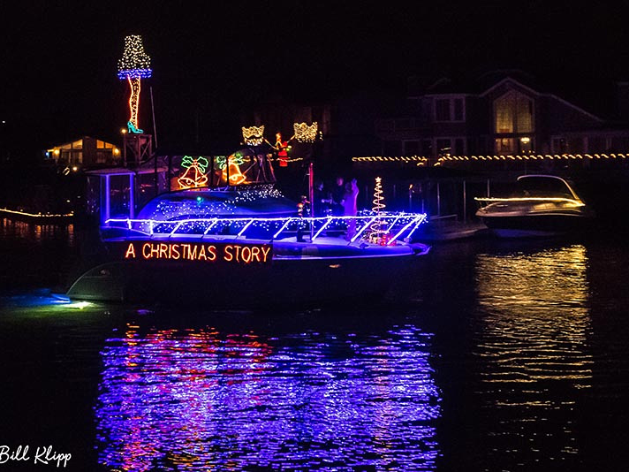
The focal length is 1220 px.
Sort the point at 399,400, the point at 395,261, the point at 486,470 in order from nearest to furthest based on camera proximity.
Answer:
1. the point at 486,470
2. the point at 399,400
3. the point at 395,261

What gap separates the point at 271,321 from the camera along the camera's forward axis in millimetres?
21694

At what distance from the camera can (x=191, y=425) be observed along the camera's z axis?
1381 centimetres

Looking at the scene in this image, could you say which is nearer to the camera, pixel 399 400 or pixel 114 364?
pixel 399 400

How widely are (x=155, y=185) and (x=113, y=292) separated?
8.91 feet

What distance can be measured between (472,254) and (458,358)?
1987 centimetres

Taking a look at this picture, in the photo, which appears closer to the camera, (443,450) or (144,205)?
(443,450)

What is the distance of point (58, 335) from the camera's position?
20.7 metres

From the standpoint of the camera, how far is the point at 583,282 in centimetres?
2834

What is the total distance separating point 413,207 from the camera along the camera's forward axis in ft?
189

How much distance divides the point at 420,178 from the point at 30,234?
1729cm

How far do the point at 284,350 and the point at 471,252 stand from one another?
20.4 meters

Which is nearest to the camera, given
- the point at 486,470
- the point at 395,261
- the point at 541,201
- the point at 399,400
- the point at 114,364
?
the point at 486,470

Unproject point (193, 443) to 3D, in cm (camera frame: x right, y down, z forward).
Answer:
(-129, 222, 1301)

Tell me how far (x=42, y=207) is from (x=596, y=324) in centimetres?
4956

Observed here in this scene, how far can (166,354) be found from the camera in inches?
739

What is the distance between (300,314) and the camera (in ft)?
73.3

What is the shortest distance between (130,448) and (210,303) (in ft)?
32.2

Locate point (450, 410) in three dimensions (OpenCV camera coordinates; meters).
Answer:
(1.61, 2.07, 14.43)

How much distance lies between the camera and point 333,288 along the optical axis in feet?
72.5

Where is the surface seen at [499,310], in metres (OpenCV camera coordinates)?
(3.53, 1.42, 23.16)

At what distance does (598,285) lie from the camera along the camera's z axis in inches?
1085

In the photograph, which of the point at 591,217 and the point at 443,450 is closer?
the point at 443,450
